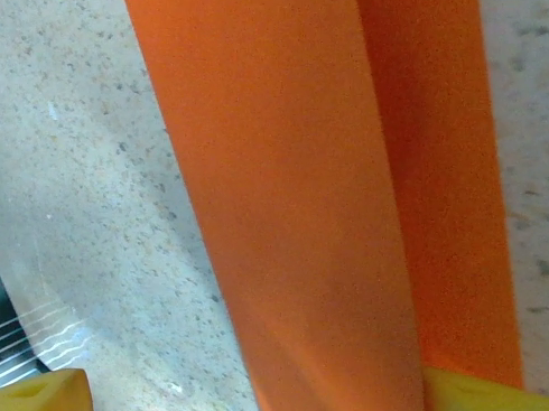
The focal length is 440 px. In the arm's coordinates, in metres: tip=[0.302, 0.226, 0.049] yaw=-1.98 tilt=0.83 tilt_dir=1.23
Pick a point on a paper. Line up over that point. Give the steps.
Paper: pixel (305, 235)
Going straight down, the gripper lands at: (345, 315)
Offset right in the image: about -0.015 m
Offset up in the image: about 0.017 m
Image right, in the arm's axes = (cos(yaw), sin(yaw)) = (cos(-1.98), sin(-1.98)) = (-0.398, -0.917)
Image up, in the arm's axes = (-sin(yaw), cos(yaw)) = (0.917, -0.398)
Move = offset right * image right + offset up * image up = -0.015 * (-0.398, -0.917) + 0.017 * (0.917, -0.398) = (0.022, 0.007) m
Target = tip + move = (0.302, 0.226) + (0.022, 0.007) = (0.324, 0.233) m
Length of the move = sqrt(0.022^2 + 0.007^2) = 0.023 m
Lined up already (within 0.02 m)? 0.023 >= 0.02, so no
